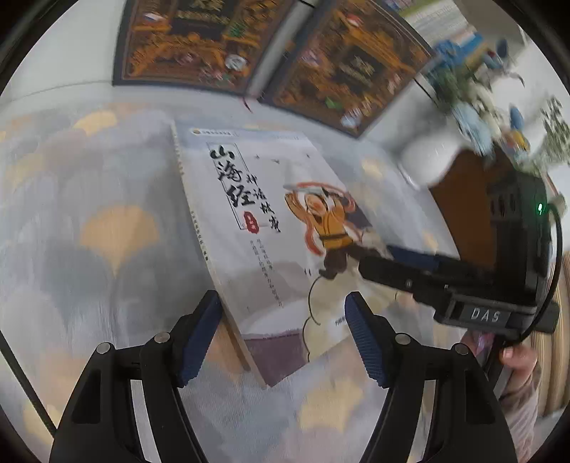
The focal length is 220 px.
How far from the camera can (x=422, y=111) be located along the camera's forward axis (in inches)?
13.95

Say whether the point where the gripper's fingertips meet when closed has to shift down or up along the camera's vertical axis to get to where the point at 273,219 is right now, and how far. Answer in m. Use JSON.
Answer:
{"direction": "up", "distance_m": 0.049}

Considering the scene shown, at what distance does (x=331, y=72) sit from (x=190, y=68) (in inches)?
7.90

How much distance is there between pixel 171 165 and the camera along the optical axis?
0.511 ft

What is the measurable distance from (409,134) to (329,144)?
11.22 inches

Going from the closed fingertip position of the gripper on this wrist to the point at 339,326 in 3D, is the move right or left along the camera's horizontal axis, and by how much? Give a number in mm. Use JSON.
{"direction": "right", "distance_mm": 41}

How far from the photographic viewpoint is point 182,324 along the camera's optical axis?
0.080 meters

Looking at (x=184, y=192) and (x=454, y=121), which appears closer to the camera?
(x=184, y=192)

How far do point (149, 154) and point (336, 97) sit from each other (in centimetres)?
28.5

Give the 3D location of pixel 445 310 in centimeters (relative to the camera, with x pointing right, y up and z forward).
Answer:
(8.1, -3.6, 8.4)

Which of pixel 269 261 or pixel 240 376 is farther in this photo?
pixel 269 261

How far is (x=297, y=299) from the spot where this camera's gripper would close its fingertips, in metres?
0.016

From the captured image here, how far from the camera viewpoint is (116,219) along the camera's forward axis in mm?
114

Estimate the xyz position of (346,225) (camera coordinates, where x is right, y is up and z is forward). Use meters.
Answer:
(0.060, 0.011, 0.204)

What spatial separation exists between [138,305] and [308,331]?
0.348ft

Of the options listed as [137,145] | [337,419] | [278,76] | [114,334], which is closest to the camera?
[114,334]

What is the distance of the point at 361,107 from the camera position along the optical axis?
1.008ft

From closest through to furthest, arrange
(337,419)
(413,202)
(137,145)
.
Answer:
(337,419) < (137,145) < (413,202)

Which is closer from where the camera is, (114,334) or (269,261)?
(114,334)

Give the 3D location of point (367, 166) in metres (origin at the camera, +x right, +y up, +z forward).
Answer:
(0.135, 0.114, 0.321)

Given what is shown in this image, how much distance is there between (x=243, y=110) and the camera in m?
0.245

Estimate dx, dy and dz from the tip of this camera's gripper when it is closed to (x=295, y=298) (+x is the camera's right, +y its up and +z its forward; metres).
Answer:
(0.009, -0.006, 0.011)

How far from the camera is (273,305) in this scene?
0.133 m

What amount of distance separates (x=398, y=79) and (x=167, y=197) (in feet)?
1.212

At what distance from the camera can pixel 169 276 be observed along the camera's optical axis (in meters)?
0.116

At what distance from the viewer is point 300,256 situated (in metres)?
0.162

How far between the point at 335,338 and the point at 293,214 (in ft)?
0.336
